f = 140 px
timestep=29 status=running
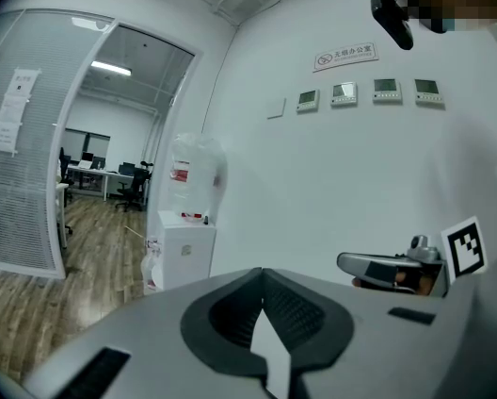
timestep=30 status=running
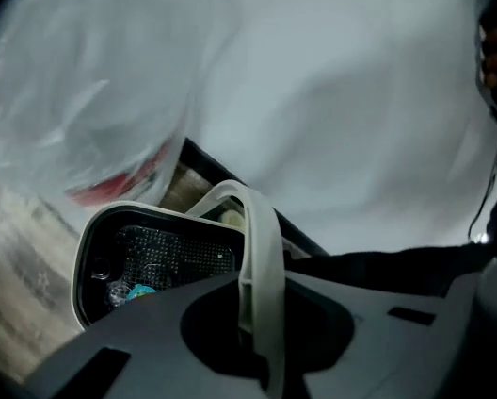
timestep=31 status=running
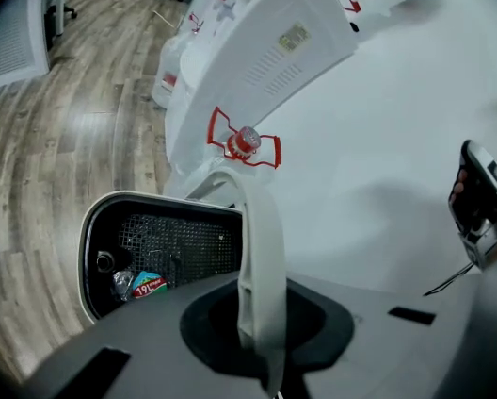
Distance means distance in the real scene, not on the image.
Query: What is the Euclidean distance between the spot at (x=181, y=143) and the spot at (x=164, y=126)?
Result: approximately 0.317m
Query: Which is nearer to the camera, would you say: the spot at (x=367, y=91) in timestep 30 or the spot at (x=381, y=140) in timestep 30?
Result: the spot at (x=367, y=91) in timestep 30
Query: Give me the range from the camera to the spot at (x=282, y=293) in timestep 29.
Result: approximately 0.078m
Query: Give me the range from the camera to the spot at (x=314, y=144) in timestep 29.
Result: approximately 0.423m
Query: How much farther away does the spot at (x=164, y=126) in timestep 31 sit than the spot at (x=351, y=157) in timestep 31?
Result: approximately 0.390m
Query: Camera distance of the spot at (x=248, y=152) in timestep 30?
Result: approximately 0.306m
